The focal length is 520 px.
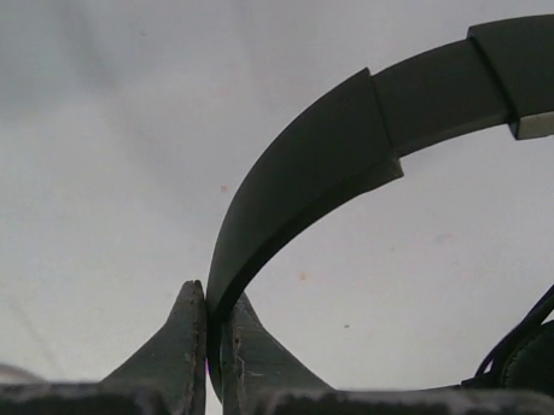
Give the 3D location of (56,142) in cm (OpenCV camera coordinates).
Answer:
(-8.9, -2.6, 20.3)

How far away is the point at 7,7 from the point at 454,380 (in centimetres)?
31.8

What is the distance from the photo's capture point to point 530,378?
17.3cm

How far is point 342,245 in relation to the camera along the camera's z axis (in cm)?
27.9

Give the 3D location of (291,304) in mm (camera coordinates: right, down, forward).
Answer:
(7, 50, 269)

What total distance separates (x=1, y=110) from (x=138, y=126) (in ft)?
0.177

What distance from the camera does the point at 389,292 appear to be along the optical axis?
300mm

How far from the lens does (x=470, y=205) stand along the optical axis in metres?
0.321

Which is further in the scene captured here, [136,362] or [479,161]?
[479,161]

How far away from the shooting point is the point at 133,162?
21.9 centimetres

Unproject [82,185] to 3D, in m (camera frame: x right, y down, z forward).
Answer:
(-0.081, -0.009, 0.210)

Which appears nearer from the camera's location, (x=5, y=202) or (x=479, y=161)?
(x=5, y=202)

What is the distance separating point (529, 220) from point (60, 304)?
28.9 cm

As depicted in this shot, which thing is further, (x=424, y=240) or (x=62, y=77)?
(x=424, y=240)

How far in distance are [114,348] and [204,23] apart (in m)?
0.149

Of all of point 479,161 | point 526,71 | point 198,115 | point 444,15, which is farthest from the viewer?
point 479,161

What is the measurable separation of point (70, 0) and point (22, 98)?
4.3 centimetres

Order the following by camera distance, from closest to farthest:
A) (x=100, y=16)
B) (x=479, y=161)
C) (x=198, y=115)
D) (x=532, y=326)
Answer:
1. (x=532, y=326)
2. (x=100, y=16)
3. (x=198, y=115)
4. (x=479, y=161)

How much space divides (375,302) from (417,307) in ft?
0.103

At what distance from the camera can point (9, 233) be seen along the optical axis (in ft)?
0.651

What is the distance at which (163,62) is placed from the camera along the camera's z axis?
22.0cm

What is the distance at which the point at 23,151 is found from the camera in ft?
0.648

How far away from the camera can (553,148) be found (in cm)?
35.0
